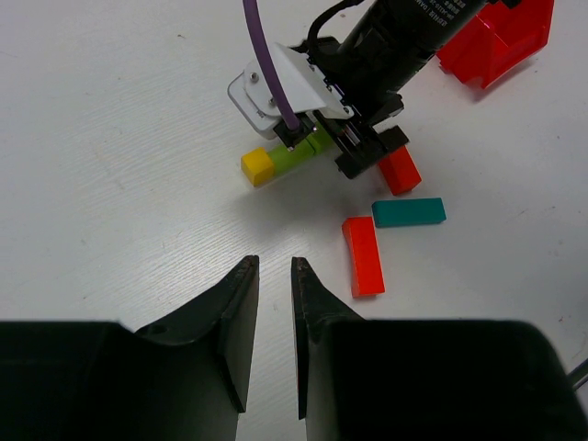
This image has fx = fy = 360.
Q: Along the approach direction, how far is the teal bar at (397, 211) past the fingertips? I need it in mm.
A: 167 mm more.
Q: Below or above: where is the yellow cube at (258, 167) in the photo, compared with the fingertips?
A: In the photo, the yellow cube at (258, 167) is above the fingertips.
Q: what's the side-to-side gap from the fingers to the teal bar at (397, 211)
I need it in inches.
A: It's 4.7 in right.
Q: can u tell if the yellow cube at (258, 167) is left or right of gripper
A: That's left.
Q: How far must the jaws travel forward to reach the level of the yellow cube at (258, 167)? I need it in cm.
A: Close to 18.6 cm.
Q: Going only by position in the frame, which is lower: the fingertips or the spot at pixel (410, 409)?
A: The spot at pixel (410, 409) is lower in the frame.
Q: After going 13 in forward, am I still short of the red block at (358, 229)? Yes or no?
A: no
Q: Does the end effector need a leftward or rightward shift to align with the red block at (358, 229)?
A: The answer is right.
